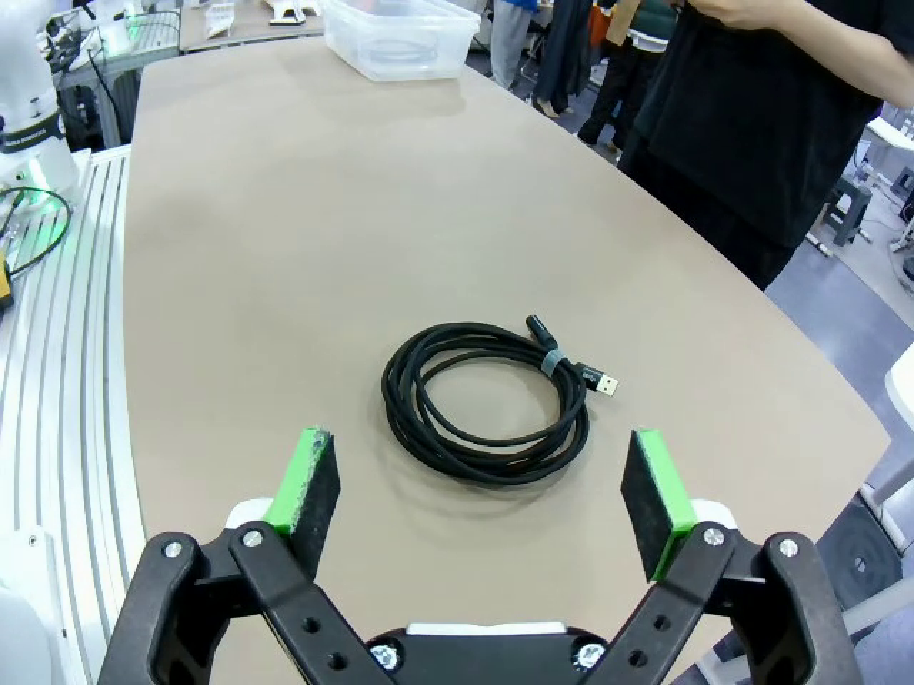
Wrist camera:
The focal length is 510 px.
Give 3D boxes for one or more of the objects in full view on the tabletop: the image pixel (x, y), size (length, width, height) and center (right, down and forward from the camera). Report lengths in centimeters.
coiled black USB cable: [414, 421]; [13.6, 13.4, 2.6]; [2.4, 3.5, 33.8] cm

